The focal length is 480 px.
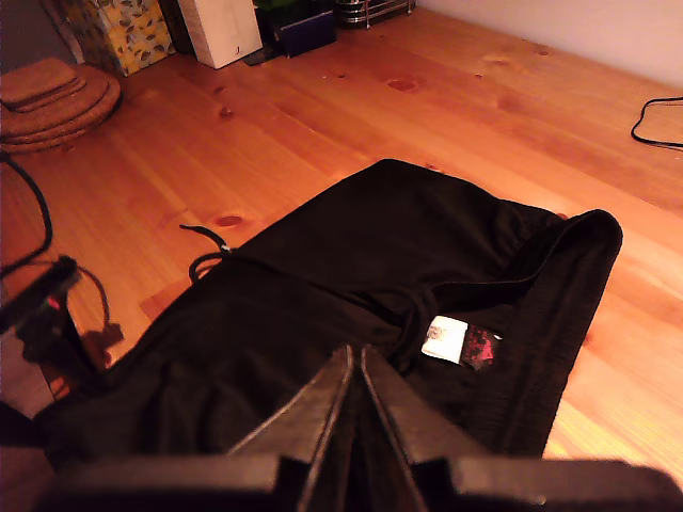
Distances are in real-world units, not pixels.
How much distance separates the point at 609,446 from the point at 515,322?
0.331ft

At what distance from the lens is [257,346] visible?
384 millimetres

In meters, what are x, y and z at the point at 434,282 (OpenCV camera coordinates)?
(0.075, 0.023, 0.420)

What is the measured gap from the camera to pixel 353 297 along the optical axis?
0.414 m

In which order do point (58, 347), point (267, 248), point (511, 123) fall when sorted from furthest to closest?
1. point (511, 123)
2. point (267, 248)
3. point (58, 347)

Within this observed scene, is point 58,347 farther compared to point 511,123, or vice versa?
point 511,123

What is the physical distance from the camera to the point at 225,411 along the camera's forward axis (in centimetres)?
34.7

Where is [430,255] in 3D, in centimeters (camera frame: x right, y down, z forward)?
(7.6, 0.0, 44.4)

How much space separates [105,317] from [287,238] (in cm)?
17.7

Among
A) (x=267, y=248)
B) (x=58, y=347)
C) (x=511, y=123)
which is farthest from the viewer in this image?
(x=511, y=123)

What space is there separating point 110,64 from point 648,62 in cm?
79.4

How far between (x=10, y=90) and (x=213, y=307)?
1.602 feet

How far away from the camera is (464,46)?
771 mm

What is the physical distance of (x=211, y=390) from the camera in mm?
359

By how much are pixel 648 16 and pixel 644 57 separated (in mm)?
53

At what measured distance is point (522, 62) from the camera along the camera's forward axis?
71.9 cm

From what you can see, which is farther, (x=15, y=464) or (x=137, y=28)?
(x=137, y=28)

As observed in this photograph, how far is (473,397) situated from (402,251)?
0.156m

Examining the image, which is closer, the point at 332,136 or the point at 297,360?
the point at 297,360

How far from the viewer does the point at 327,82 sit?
0.723 m

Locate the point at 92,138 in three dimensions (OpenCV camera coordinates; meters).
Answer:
(-0.344, -0.159, 0.659)

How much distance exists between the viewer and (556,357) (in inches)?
14.05

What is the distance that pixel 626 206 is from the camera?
486mm
